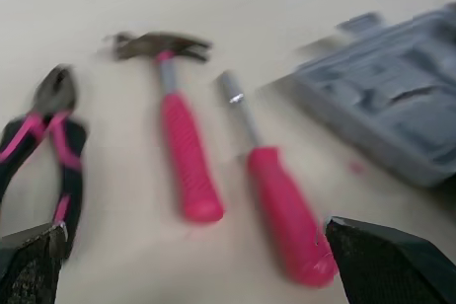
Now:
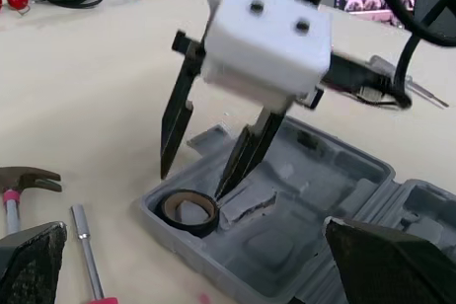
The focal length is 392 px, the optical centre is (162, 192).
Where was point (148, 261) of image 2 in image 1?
[299, 127]
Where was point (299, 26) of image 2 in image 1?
out of view
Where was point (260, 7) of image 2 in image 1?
out of view
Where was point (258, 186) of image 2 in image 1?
[414, 74]
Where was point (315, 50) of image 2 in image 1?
out of view
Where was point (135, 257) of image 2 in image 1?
[286, 123]
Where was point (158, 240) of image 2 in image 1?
[308, 112]
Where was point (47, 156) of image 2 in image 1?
[191, 31]
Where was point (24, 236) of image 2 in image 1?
on the gripper
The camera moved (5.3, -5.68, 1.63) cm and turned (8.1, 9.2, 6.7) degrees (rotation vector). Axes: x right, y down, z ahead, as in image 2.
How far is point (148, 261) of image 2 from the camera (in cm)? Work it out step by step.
Same point in image 1: (299, 127)
Lens distortion: small
Corrected for the turn = (299, 127) rotated by (-8.1, -9.2, -6.7) degrees = (225, 173)
Shift in y = 173 - 261 = -88 px
Pixels from centre = 173 - 192 = -19 px
Depth = (focal length * move down - pixels from centre * move ahead) / shift = (392 * (-5.68) - (-19) * 1.63) / (-88) = (-2226.56 - (-30.97)) / (-88) = -2195.59 / (-88) = 24.9 cm
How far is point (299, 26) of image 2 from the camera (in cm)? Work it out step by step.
Same point in image 1: out of view, so can't triangulate
Depth ~ 14.7 cm
